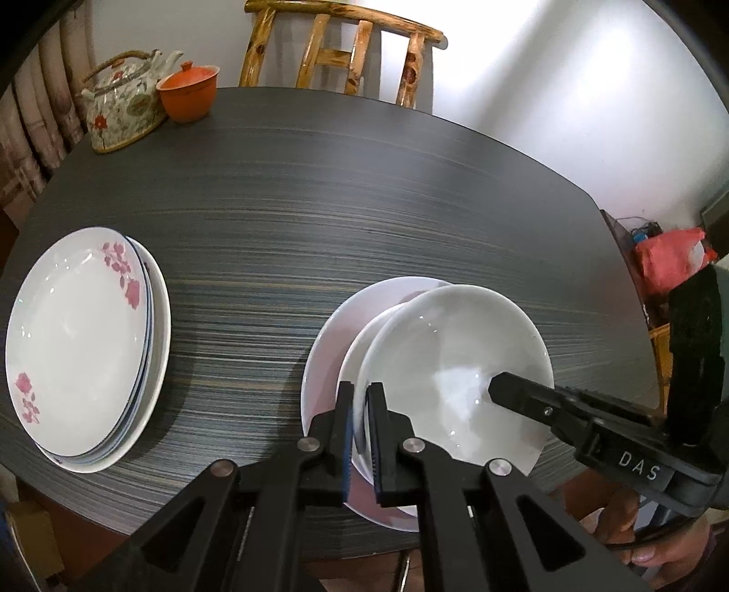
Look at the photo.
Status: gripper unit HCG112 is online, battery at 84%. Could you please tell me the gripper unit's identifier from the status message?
HCG112

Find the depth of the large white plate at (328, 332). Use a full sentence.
The distance between the camera and the large white plate at (328, 332) comes out to 13.3 centimeters.

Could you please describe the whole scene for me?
A dark striped table holds a stack of white dishes with pink flowers on the left and a group of white and pale pink dishes near the gripper. A flowered teapot and a small orange pot sit near the far left edge, with a wooden chair behind the table. A red bag is visible off to the right, and a hand can be seen at the lower right.

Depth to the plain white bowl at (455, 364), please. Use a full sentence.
The camera is separated from the plain white bowl at (455, 364) by 14.0 centimeters.

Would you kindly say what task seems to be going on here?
The gripper seems to be picking up or stacking a white bowl among other dishes on the table.

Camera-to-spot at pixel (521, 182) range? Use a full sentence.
The spot at pixel (521, 182) is at a depth of 37.8 centimeters.

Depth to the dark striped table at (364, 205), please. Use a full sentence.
The dark striped table at (364, 205) is at a depth of 25.6 centimeters.

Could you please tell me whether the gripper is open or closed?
Nearly closed, around a dish's rim

